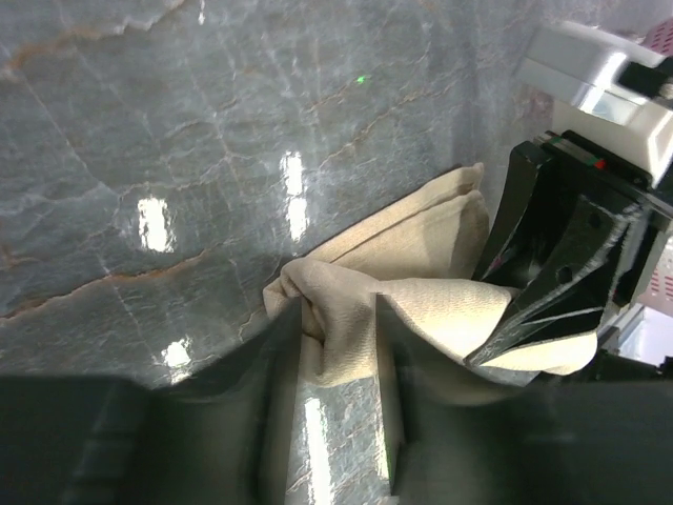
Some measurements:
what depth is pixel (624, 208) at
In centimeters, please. 17.6 cm
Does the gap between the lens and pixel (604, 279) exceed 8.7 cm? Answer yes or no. Yes
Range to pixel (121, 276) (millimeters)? 131 mm
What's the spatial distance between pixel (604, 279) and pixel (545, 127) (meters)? 0.180 m
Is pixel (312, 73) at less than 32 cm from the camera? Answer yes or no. Yes
